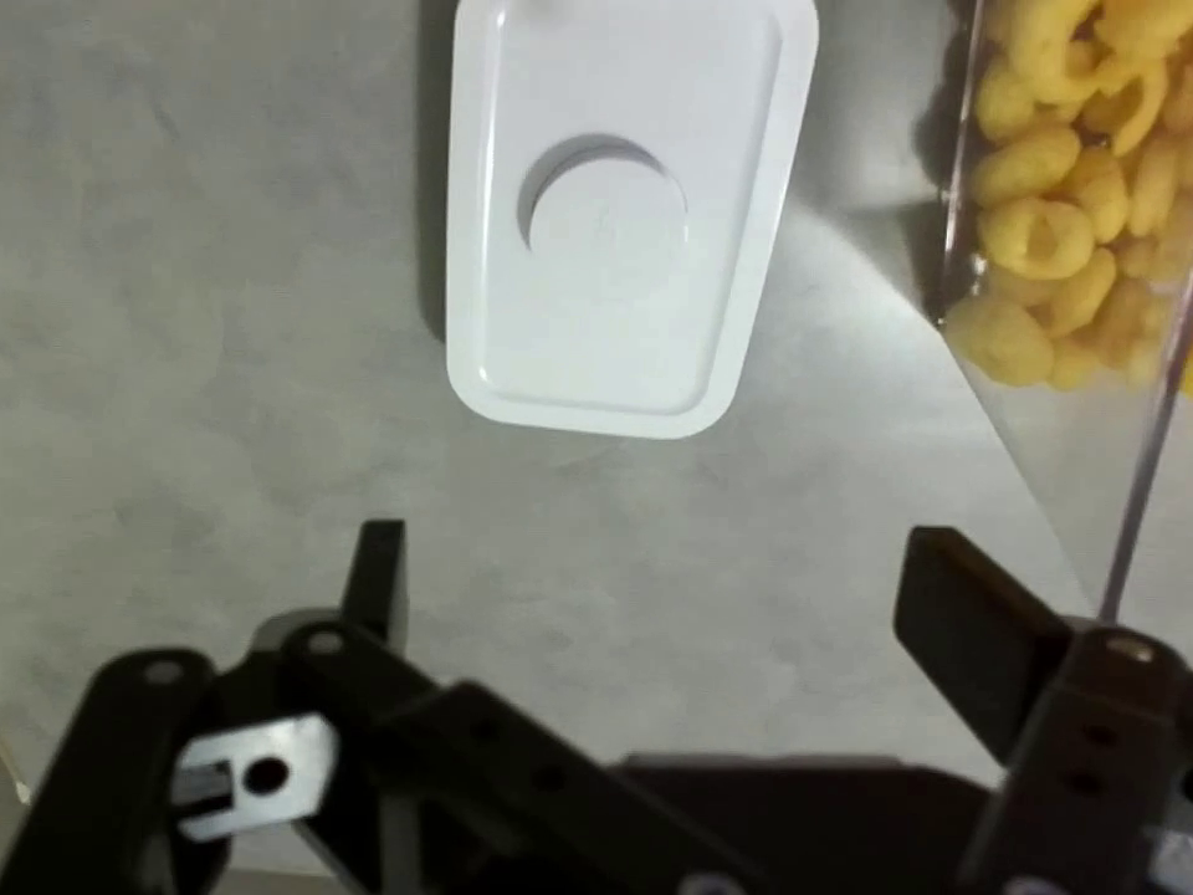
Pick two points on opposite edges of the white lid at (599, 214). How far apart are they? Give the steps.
Actual size ≈ 11.8 cm
Edges: (449, 209), (777, 220)
Size in the image = √((777 - 449)² + (220 - 209)²) = 328 px
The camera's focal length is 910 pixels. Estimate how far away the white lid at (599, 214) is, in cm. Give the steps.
Distance from the camera = focal length · actual size / size in the image = 910 · 11.8 / 328 = 32.7 cm
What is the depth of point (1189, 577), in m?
0.39
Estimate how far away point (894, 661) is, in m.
0.44
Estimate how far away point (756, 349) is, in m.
0.36
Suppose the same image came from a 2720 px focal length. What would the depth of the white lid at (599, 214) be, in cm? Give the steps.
Distance from the camera = focal length · actual size / size in the image = 2720 · 11.8 / 328 = 97.9 cm
